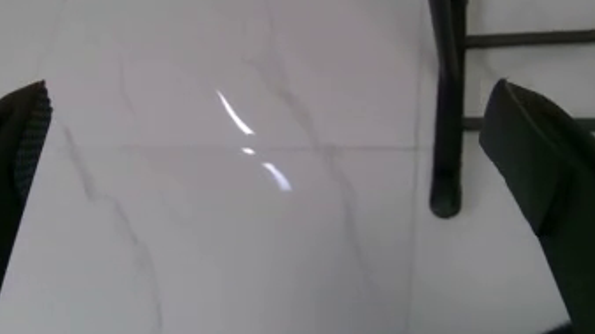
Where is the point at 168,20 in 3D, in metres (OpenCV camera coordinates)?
(-0.263, -0.297, 1.118)

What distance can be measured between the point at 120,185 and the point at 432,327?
54.9cm

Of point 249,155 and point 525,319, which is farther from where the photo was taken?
point 249,155

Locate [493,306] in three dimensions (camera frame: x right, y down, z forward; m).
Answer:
(0.240, 0.173, 0.771)

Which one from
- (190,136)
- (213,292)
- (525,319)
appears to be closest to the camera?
(525,319)

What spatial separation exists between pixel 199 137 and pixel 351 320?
39.4cm

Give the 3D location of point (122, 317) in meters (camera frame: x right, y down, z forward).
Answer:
(-0.274, 0.234, 0.884)

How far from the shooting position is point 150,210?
949 mm

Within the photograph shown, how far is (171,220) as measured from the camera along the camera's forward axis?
3.059 feet

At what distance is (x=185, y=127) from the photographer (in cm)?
100.2

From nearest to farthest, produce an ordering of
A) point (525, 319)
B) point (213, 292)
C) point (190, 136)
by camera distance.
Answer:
point (525, 319)
point (213, 292)
point (190, 136)

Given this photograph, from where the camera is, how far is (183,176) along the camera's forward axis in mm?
962

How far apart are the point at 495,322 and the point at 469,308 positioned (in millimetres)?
33

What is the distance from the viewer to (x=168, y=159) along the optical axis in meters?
0.981

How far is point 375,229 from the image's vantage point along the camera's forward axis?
0.848 m

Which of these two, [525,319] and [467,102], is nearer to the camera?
[525,319]

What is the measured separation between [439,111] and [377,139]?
3.92 inches

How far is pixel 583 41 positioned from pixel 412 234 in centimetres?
38.0

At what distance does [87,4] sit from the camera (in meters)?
1.199

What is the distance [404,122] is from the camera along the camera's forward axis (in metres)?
0.906

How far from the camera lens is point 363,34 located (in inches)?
39.01

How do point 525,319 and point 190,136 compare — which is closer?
point 525,319

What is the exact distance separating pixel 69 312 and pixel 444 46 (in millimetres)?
703
